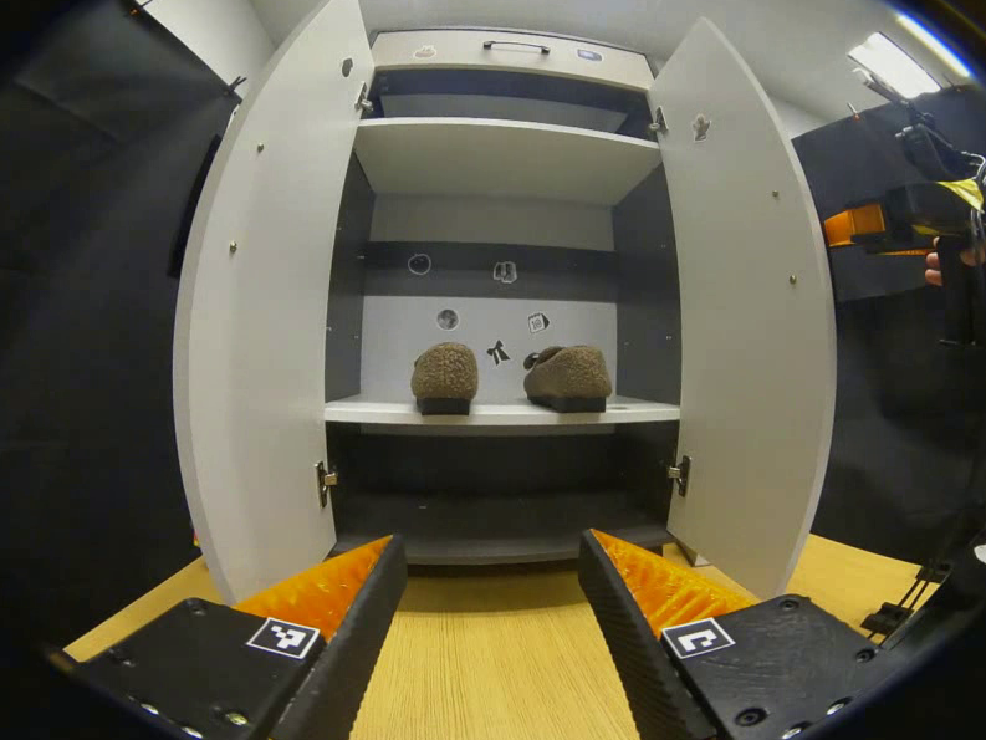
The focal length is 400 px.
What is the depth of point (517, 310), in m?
0.765
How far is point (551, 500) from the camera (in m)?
0.651
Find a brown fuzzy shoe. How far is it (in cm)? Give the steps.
Location: (443, 382)
Edge pixels: (410, 379), (477, 377)
Size in the image = √((477 - 410)² + (379 - 377)²) = 67 px
True size ≈ 7.3 cm
Depth = focal length × true size / size in the image = 400 × 7.3 / 67 = 43.6 cm
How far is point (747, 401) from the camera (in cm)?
36.7
